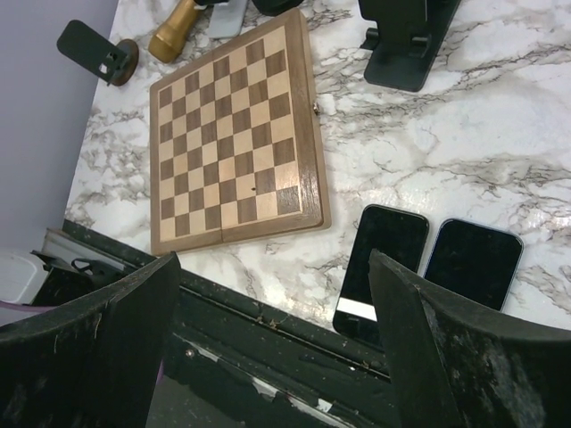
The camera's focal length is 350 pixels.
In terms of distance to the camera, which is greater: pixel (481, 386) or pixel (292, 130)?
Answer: pixel (292, 130)
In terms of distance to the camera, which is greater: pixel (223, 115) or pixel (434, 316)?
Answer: pixel (223, 115)
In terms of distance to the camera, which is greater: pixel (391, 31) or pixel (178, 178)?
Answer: pixel (178, 178)
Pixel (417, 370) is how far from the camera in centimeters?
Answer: roughly 9 centimeters
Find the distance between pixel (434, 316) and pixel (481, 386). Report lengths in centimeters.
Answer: roughly 2 centimeters
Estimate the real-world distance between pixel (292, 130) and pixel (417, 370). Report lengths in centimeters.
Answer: roughly 36 centimeters
